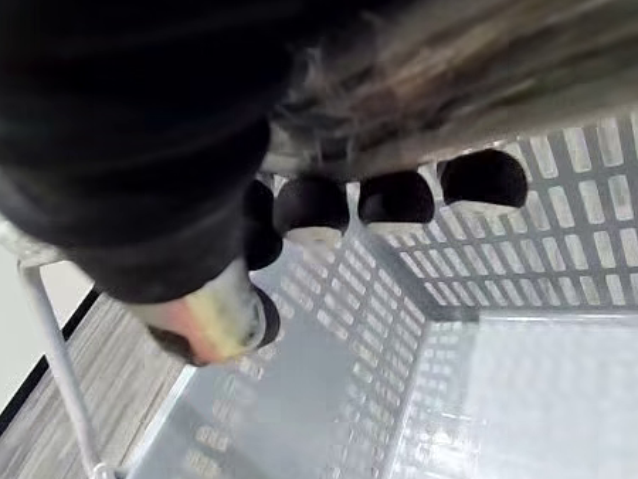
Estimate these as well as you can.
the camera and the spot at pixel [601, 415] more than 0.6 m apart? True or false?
False.

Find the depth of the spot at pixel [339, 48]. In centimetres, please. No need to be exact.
About 7 cm.

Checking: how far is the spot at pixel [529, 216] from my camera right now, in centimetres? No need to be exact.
About 27 cm.

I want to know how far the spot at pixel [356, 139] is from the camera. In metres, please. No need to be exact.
About 0.09 m.

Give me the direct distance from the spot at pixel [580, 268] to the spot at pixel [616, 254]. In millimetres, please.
About 25 mm.

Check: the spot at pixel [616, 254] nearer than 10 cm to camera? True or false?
False.

